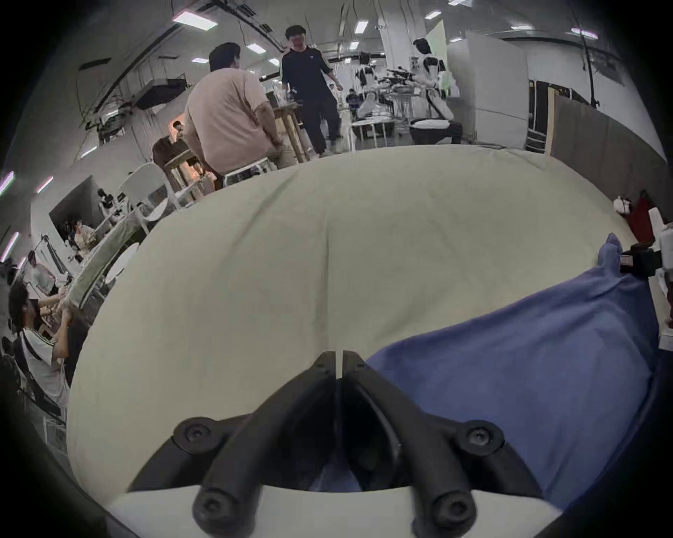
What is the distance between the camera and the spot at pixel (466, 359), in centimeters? 14 centimeters
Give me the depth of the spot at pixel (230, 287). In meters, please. 0.26 meters
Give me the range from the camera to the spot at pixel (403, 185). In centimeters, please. 37 centimeters
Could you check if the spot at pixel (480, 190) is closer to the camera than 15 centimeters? No
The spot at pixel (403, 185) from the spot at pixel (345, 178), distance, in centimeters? 14 centimeters
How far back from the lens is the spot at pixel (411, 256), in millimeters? 234 millimeters
